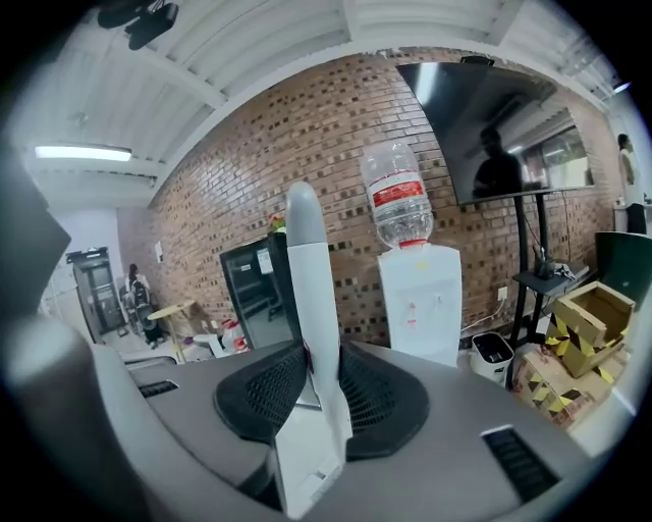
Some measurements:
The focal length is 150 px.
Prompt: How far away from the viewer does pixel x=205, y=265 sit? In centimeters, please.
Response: Estimated at 145.6 cm.

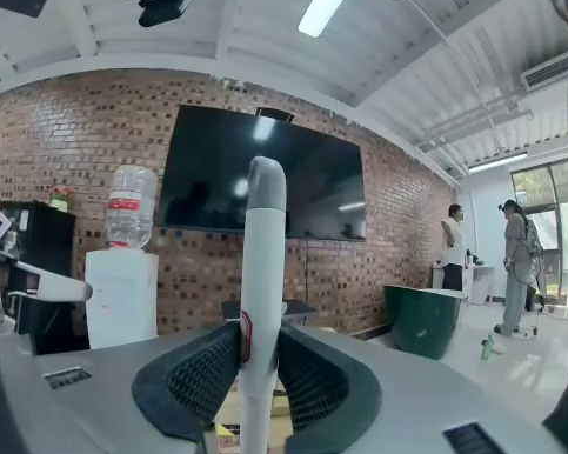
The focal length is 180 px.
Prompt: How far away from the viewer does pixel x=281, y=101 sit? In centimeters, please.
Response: Estimated at 160.1 cm.

